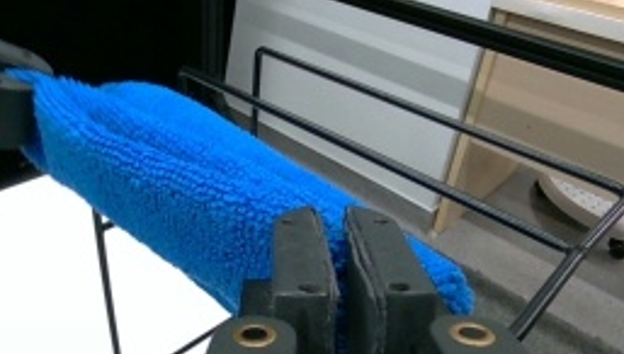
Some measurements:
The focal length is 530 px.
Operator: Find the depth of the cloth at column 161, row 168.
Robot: About 0.15 meters from the camera.
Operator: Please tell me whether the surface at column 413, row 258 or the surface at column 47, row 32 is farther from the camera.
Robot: The surface at column 47, row 32 is the farther one.
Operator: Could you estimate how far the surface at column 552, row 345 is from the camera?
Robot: Somewhere near 1.30 meters.
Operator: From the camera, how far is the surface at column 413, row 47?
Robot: 1.47 meters, roughly.
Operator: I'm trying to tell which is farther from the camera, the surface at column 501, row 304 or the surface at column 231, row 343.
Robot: My answer is the surface at column 501, row 304.
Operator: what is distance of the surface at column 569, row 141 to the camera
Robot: I'd estimate 1.31 meters.
